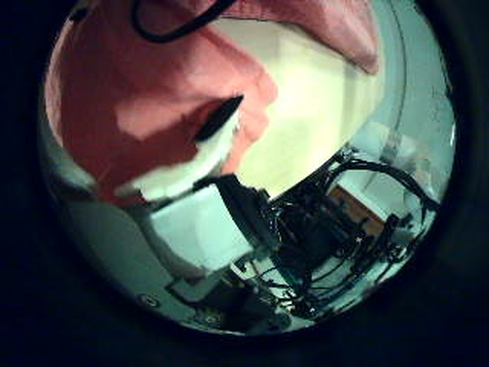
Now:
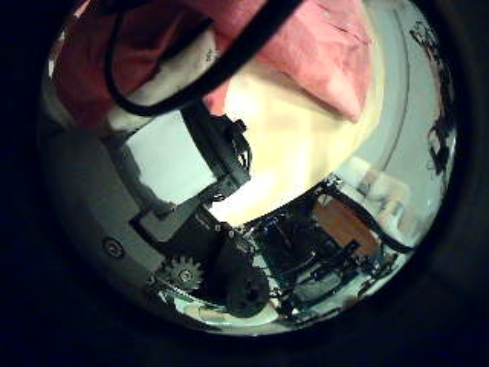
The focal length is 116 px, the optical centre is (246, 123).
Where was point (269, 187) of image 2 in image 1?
[299, 118]
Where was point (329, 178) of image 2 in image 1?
[345, 149]
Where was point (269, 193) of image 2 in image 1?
[297, 136]
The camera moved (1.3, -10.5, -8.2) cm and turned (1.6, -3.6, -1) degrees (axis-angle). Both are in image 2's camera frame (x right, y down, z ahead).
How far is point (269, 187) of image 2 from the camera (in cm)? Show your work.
Same point in image 1: (299, 118)
Lens distortion: too large to triangulate
Depth by eye ≈ 17.4 cm
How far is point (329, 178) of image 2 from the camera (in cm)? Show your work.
Same point in image 1: (345, 149)
Lens distortion: too large to triangulate
Depth by eye ≈ 33.5 cm
